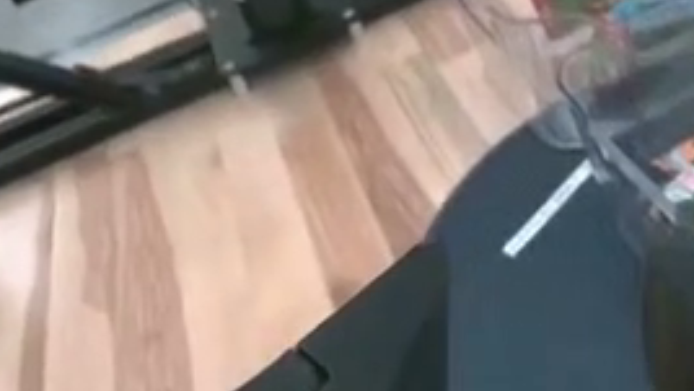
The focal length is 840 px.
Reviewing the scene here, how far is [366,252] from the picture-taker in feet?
1.71

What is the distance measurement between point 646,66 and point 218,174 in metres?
0.32

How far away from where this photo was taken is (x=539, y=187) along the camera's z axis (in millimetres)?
503

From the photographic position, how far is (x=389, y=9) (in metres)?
0.73

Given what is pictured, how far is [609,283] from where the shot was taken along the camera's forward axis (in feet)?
1.42

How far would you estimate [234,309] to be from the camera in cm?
53.0

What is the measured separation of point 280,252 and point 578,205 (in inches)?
7.56

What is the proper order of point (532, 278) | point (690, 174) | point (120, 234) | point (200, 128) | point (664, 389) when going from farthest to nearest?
point (200, 128), point (120, 234), point (532, 278), point (690, 174), point (664, 389)

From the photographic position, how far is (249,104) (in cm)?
69.9

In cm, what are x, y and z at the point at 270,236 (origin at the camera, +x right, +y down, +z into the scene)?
(-4.8, 2.6, 56.7)

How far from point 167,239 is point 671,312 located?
21.29 inches

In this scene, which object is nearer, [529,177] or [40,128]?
[529,177]

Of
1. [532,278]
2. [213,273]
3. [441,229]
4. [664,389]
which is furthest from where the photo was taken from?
[213,273]

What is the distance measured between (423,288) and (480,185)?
0.44 metres

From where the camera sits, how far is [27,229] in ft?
2.22

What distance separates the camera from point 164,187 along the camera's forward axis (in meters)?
0.65

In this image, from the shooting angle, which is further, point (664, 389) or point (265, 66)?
point (265, 66)

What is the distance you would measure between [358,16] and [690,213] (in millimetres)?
397

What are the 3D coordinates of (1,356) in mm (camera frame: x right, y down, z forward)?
(-217, 101, 578)

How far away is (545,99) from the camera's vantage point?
1.843ft

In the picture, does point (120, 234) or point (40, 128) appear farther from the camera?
point (40, 128)

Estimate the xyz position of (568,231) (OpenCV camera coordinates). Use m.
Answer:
(0.126, 0.021, 0.470)

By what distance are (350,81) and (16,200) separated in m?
0.28
